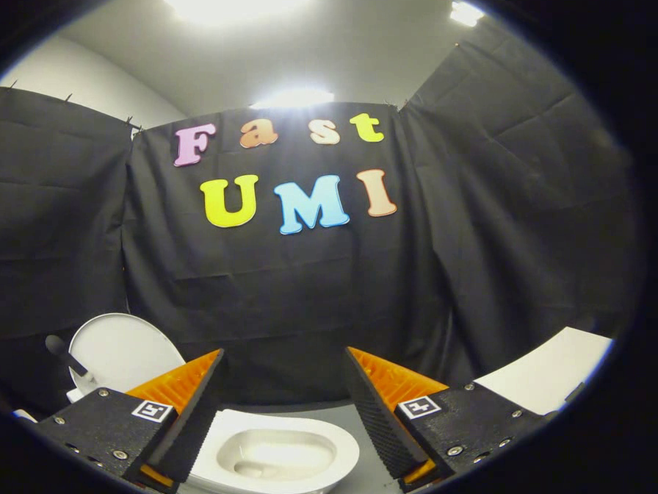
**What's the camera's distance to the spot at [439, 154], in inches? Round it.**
About 46 inches.

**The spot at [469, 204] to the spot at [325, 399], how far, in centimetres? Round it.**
My estimate is 136 centimetres.

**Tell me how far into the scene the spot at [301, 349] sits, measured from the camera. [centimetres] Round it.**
Maybe 111 centimetres.

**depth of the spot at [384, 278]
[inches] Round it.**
Roughly 49 inches.

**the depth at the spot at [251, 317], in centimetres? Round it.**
Roughly 111 centimetres.

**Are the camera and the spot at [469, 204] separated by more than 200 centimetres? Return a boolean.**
false

